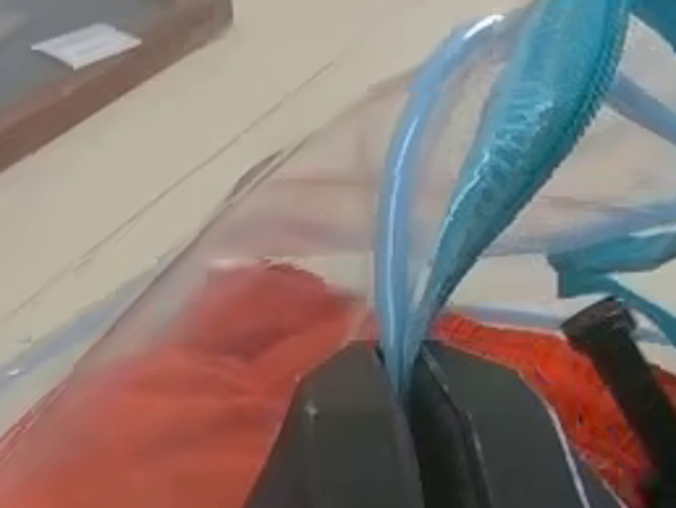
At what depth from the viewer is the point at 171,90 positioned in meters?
0.501

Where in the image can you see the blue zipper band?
(601, 64)

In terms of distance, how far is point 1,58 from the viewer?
506 millimetres

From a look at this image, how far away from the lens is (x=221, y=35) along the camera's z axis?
55.6 cm

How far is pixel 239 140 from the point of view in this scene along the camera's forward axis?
459 millimetres

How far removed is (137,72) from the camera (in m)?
0.505

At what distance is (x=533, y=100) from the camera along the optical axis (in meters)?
0.106

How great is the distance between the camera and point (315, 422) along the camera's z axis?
76mm
